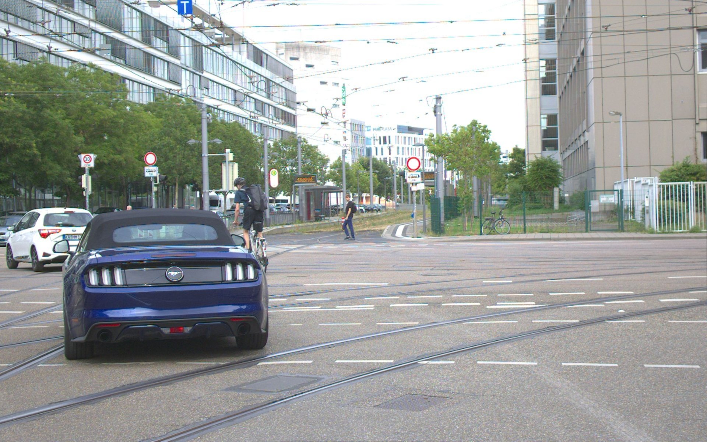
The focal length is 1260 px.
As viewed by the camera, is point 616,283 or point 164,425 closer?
point 164,425

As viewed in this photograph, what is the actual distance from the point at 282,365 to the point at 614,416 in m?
3.40

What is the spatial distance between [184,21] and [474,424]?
1874 centimetres

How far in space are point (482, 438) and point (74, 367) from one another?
4604 mm

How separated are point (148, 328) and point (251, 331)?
2.94 feet

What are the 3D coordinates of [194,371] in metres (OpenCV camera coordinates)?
(-1.32, 1.30, 10.67)

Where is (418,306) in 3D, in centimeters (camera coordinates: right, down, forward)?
(87, 115, 1628)

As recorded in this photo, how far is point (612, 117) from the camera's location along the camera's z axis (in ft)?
215

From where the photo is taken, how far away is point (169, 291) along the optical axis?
10.7m

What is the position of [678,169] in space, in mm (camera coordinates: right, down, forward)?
(13773, -1971, 53093)

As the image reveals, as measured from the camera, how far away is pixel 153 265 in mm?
10714

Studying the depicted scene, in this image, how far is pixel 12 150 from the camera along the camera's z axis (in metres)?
73.4

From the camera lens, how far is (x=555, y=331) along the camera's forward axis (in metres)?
13.0

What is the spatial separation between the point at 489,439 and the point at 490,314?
24.8 feet

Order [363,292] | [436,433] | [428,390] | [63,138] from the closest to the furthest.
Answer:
[436,433] < [428,390] < [363,292] < [63,138]

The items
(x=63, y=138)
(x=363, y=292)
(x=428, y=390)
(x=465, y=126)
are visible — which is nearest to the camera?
(x=428, y=390)

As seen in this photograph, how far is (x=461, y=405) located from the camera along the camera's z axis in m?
9.02

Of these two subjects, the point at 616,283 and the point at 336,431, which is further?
the point at 616,283

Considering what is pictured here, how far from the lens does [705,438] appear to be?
7.78 metres

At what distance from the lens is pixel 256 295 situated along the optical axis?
11.0 metres

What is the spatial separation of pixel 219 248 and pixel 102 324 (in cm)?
131

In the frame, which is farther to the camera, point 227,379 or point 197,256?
point 197,256

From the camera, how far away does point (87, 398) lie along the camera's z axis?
945 centimetres
